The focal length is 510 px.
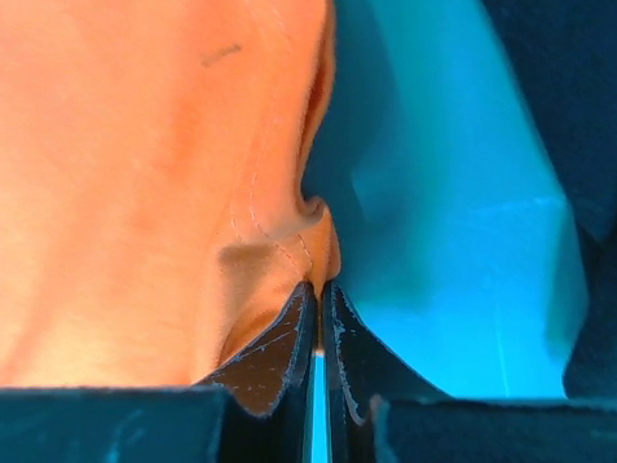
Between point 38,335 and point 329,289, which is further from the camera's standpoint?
point 38,335

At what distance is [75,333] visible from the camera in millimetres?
178

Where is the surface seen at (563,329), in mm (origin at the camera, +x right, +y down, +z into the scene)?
(74, 28, 142)

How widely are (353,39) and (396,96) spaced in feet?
0.053

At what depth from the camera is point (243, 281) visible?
0.150 m

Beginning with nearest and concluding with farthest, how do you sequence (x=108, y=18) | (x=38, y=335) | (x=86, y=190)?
(x=108, y=18) → (x=86, y=190) → (x=38, y=335)

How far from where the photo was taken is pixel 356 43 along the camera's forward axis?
11.3cm

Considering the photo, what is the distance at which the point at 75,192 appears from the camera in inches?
5.79

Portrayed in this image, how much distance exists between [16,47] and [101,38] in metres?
0.024

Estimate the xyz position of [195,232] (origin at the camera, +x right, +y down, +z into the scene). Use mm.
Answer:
(-32, 0, 147)

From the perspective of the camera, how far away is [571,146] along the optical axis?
4.02 inches

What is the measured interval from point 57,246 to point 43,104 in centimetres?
4.5

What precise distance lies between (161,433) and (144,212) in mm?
121

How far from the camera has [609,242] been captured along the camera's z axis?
0.110 metres

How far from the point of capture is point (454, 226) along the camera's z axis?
5.22 inches

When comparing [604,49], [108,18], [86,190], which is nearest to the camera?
[604,49]

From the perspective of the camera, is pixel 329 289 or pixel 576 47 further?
pixel 329 289

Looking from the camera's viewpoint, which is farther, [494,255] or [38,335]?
[38,335]

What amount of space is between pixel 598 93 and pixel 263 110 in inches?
2.85

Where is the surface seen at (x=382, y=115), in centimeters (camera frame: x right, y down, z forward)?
(1.8, -2.8, 12.1)

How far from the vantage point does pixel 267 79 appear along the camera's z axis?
0.389 ft

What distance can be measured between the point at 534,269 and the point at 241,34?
96 millimetres

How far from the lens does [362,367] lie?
8.4 centimetres
